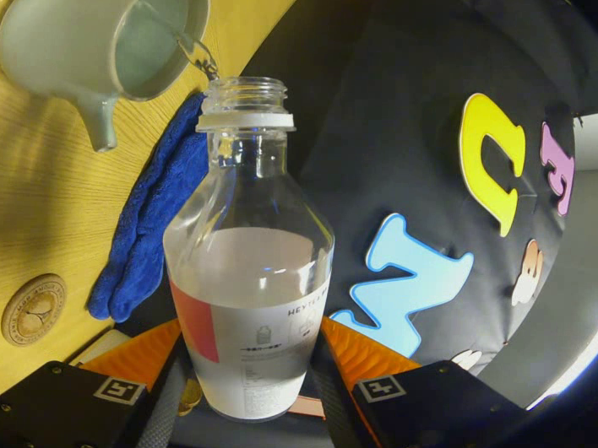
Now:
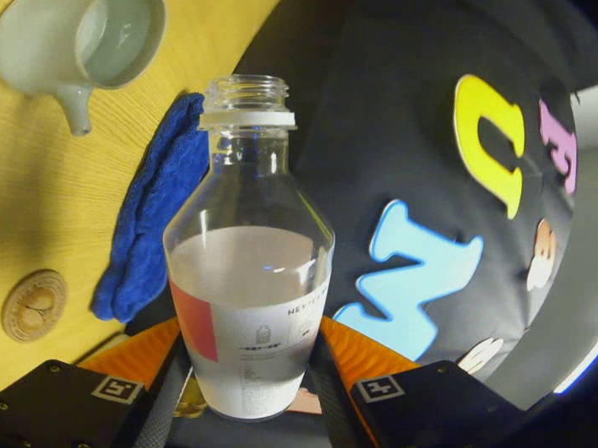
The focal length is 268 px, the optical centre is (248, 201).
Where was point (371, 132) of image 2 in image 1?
[377, 144]
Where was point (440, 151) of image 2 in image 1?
[442, 167]
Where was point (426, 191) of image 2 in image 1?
[425, 205]
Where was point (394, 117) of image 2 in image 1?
[401, 131]
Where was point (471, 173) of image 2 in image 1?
[470, 190]
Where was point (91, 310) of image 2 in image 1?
[87, 308]
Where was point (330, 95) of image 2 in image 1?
[340, 104]
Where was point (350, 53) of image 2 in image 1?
[364, 62]
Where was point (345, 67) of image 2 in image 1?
[357, 76]
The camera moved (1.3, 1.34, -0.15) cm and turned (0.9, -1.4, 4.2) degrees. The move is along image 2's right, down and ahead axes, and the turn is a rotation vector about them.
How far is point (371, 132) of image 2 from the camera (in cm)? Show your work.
Same point in image 1: (377, 144)
Lens distortion: too large to triangulate
Estimated depth ≈ 44.1 cm
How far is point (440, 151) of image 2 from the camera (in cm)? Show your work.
Same point in image 1: (442, 167)
Lens distortion: too large to triangulate
Estimated depth ≈ 42.3 cm
